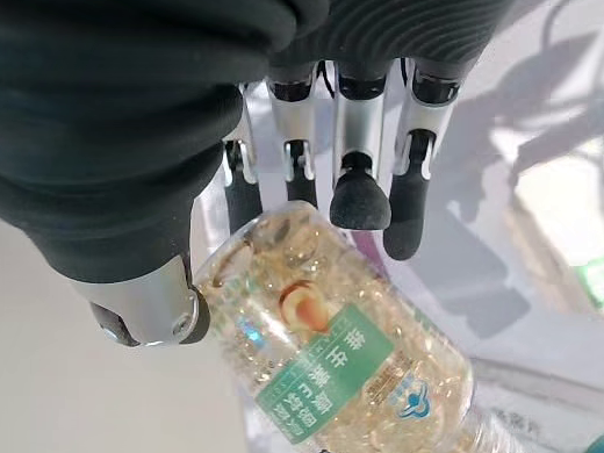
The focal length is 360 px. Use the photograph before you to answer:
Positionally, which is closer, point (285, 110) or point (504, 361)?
point (285, 110)

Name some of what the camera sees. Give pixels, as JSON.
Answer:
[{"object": "bottle", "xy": [352, 397]}]

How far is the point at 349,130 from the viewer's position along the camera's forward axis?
12.7 cm

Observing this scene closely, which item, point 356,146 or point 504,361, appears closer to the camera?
point 356,146

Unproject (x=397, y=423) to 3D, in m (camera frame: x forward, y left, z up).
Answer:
(0.091, -0.025, -0.051)

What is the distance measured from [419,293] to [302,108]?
20.2 centimetres

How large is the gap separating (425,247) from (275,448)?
9.23 inches

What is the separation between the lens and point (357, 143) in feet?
0.42

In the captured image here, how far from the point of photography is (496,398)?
22.4cm

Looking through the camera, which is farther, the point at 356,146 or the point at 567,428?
the point at 567,428

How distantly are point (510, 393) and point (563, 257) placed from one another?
0.303 feet

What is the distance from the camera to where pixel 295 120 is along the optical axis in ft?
0.44

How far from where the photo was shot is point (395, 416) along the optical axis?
0.09m

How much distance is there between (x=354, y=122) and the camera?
12.6cm

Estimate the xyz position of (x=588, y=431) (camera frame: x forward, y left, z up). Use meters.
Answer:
(0.185, -0.157, -0.113)

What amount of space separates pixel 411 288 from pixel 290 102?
0.21m

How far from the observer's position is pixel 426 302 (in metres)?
0.28

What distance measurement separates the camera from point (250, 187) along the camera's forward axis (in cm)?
14.0
